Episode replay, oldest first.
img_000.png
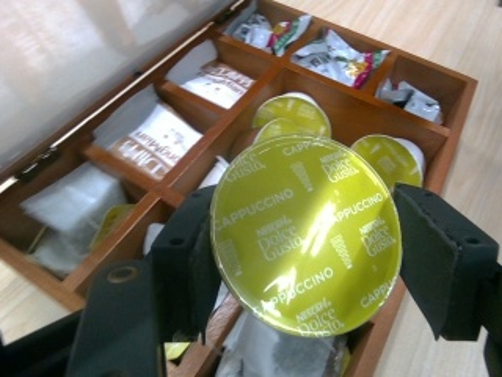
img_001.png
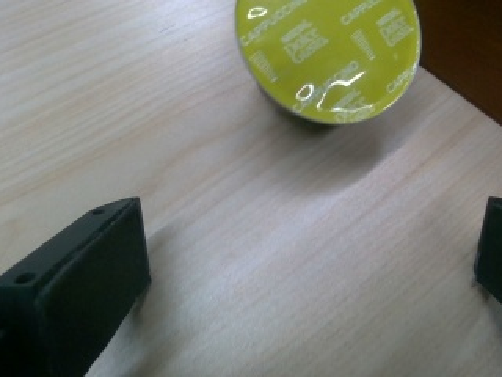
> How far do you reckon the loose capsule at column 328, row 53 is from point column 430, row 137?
Best guess: 5.2 centimeters.
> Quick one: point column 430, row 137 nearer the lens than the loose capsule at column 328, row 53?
no
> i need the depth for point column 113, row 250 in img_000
It's about 16.4 centimeters away.
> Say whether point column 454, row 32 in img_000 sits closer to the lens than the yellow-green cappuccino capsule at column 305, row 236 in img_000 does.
no
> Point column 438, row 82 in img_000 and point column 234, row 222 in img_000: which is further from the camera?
Point column 438, row 82 in img_000 is deeper.
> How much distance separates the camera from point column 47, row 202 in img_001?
Point column 47, row 202 in img_001 sits about 11.6 centimeters away.
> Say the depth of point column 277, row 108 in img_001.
Its depth is about 12.7 centimeters.
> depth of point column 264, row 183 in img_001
Close to 11.5 centimeters.
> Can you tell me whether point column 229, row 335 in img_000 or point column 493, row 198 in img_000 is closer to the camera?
The nearer one is point column 229, row 335 in img_000.
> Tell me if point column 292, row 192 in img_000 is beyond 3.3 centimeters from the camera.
yes
